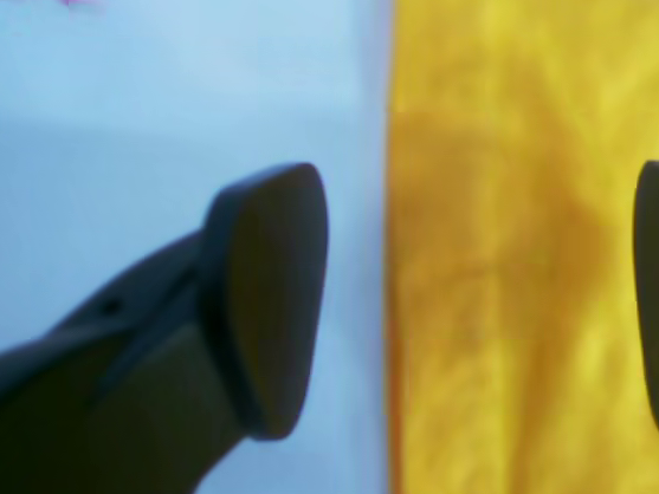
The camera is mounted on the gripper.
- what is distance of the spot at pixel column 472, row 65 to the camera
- Approximately 131mm.
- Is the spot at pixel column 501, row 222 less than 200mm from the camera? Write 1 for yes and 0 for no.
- 1
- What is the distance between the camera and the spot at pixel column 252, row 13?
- I'd estimate 141mm.
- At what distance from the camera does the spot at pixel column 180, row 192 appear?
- That's 143mm.
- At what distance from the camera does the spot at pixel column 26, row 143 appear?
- About 148mm from the camera.
